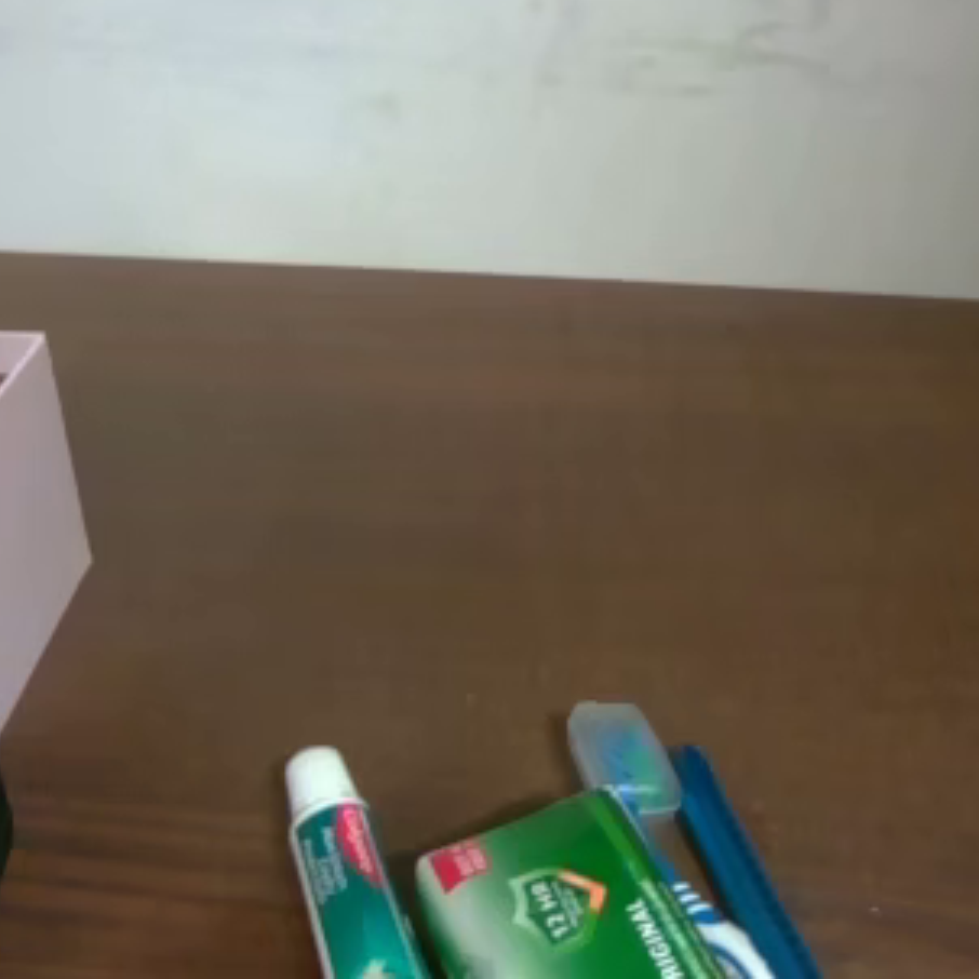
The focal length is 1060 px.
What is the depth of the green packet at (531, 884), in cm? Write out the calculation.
Actual size ≈ 5.8 cm
Edge pixels: (416, 884), (662, 884)
Size in the image = 662 - 416 = 246 px
Distance = focal length * actual size / size in the image = 1060 * 5.8 / 246 = 25.0 cm
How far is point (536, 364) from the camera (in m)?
0.538
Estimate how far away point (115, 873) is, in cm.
27.4
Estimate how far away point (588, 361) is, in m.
0.544
